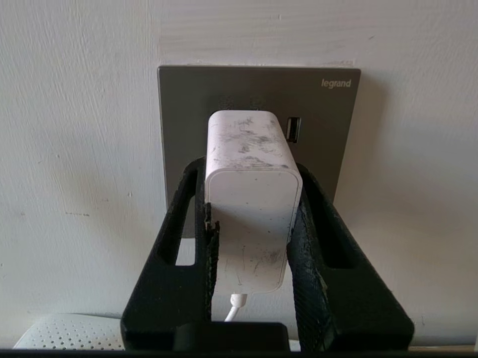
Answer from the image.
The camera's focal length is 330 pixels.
From the image, the width of the white adapter is estimated at 2.8 cm.
A string stretched from the white adapter to the dark grey wall socket would measure 7.3 cm.
The overall length of the white adapter works out to 7.3 cm.
Along the camera's viewing axis, the dark grey wall socket is 15.5 cm out.
